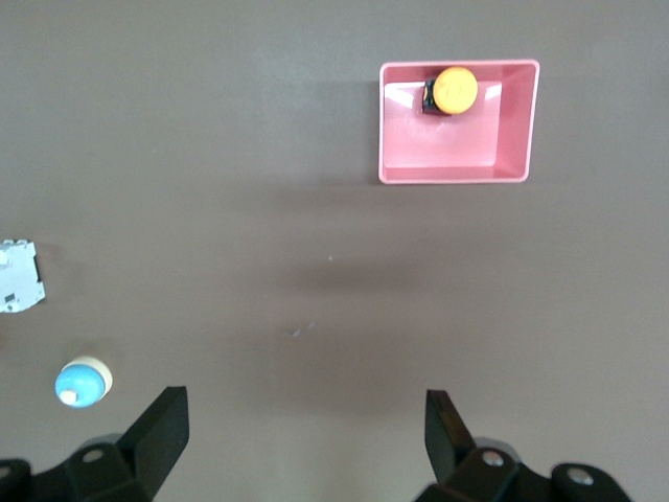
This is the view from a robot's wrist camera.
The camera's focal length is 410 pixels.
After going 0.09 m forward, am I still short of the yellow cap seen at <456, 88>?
yes
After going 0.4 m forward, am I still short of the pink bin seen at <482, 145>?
no
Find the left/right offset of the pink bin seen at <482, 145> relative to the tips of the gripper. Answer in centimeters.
Should be 17.6 cm right.
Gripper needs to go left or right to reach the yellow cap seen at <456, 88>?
Hmm, right.
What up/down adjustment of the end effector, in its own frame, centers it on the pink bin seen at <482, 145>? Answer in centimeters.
You'd move 14.4 cm up.
